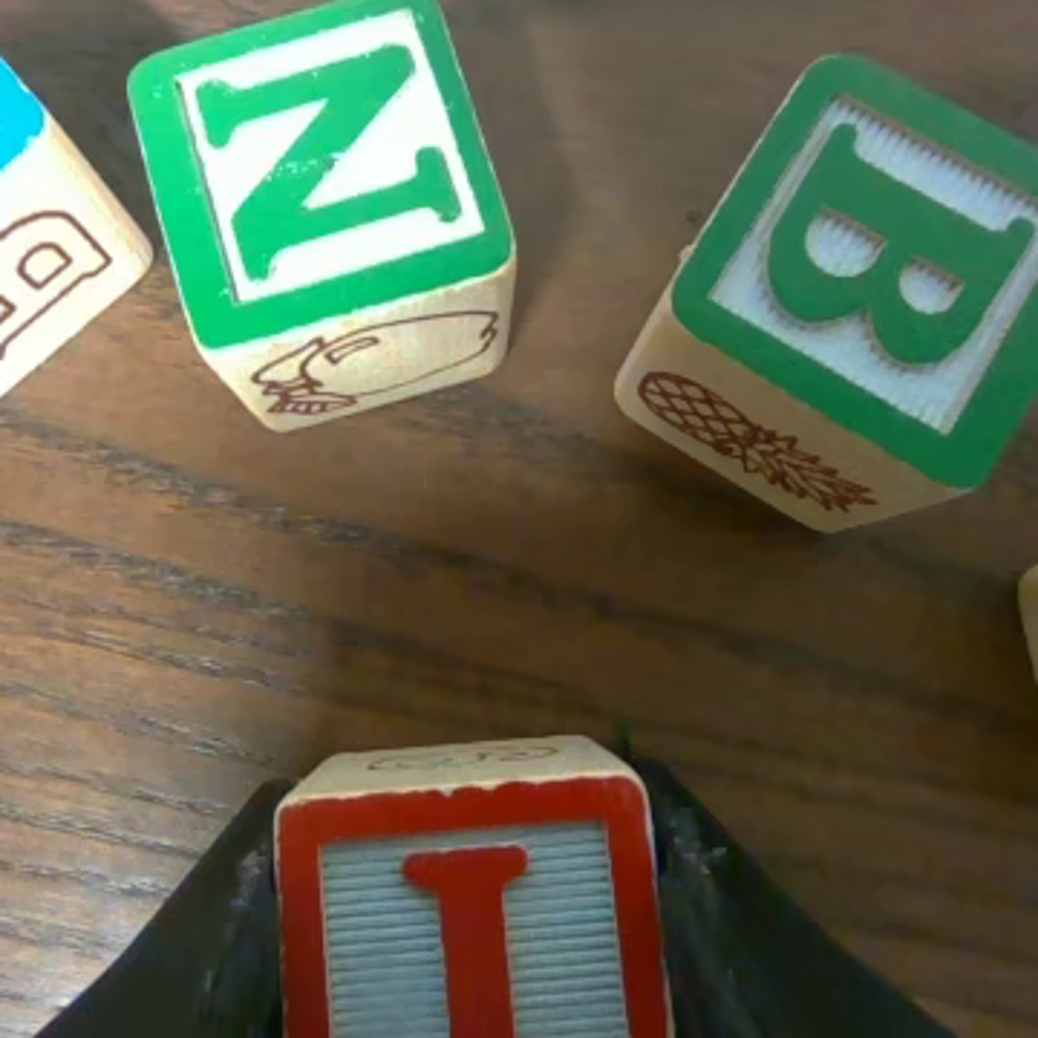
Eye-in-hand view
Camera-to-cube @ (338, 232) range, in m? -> 0.084
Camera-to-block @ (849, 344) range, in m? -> 0.081
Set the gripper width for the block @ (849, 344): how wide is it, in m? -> 0.031
